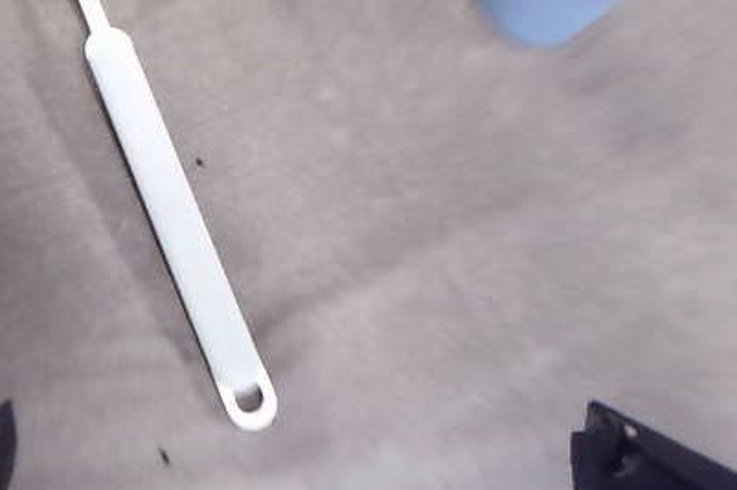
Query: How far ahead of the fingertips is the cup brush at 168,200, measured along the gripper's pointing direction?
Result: About 0.202 metres.
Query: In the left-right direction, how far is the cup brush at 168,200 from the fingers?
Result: 0.052 metres left.
